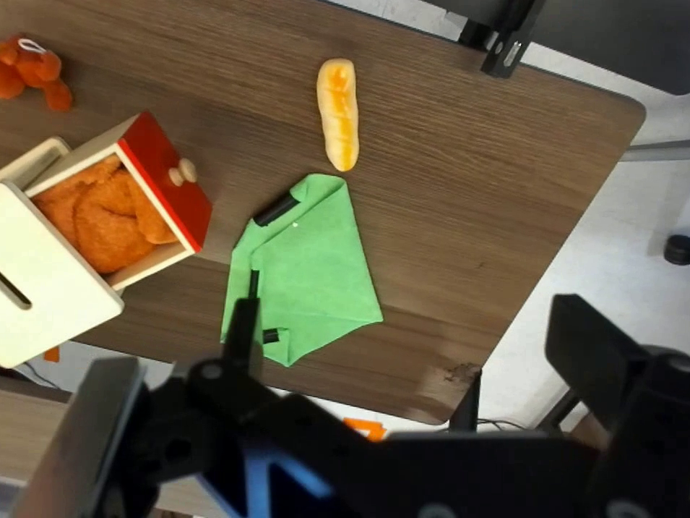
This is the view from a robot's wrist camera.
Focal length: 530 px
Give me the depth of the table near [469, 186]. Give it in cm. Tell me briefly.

In camera coordinates, the table near [469, 186] has a depth of 52.2 centimetres.

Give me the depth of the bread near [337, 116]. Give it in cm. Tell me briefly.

In camera coordinates, the bread near [337, 116] has a depth of 46.5 centimetres.

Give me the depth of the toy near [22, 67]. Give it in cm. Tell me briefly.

In camera coordinates, the toy near [22, 67] has a depth of 46.5 centimetres.

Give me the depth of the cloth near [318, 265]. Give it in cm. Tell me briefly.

In camera coordinates, the cloth near [318, 265] has a depth of 57.8 centimetres.

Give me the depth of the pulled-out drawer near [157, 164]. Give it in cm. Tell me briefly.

In camera coordinates, the pulled-out drawer near [157, 164] has a depth of 45.5 centimetres.

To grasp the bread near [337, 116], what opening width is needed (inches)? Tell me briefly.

The width of the bread near [337, 116] is 1.3 inches.

